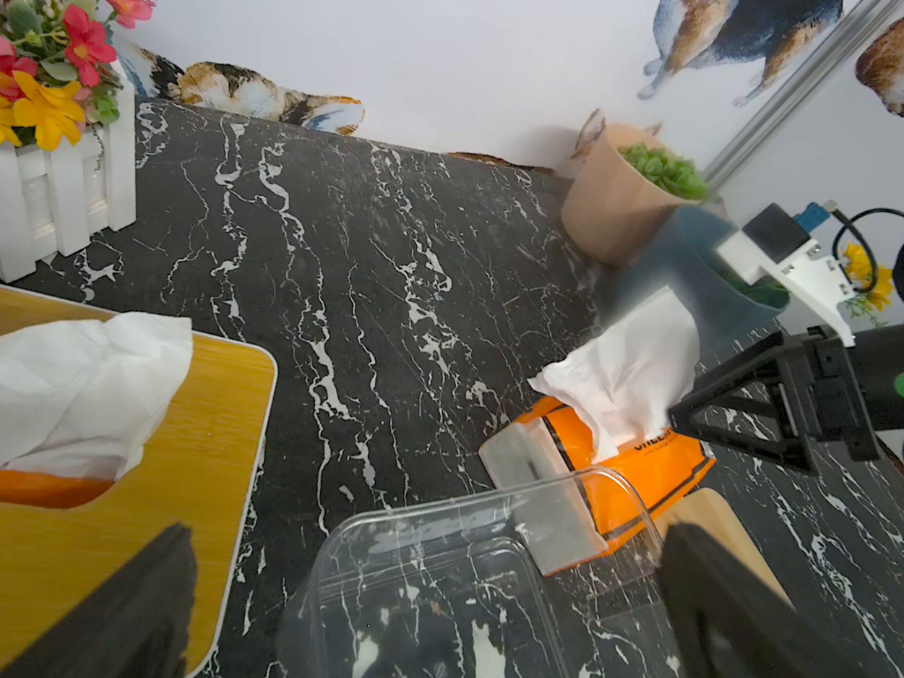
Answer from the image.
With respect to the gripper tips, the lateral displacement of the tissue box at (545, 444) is 0.074 m right.
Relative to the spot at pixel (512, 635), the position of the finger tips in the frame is higher.
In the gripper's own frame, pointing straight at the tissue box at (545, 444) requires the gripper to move down.
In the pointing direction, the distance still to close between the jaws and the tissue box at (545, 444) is 0.183 m.
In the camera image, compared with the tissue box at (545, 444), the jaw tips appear lower.
